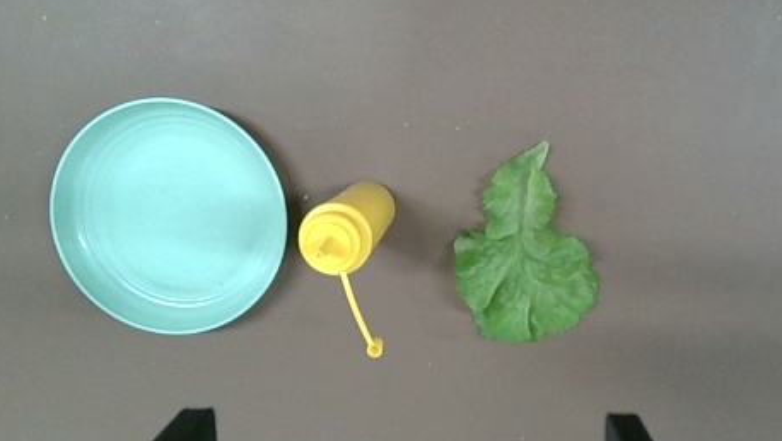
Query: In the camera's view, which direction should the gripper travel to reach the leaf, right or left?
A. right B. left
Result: A
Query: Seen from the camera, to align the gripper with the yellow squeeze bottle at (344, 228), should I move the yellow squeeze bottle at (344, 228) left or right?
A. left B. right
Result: B
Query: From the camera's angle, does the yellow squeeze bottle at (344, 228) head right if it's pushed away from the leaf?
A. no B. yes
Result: A
